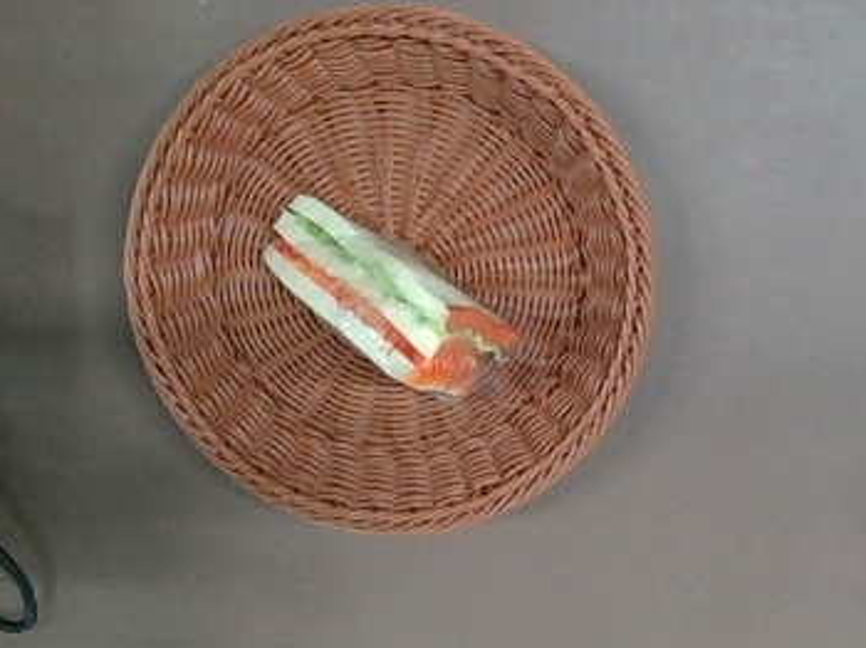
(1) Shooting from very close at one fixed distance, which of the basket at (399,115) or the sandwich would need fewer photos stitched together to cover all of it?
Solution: the sandwich
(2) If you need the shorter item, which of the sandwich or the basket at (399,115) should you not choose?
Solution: the basket
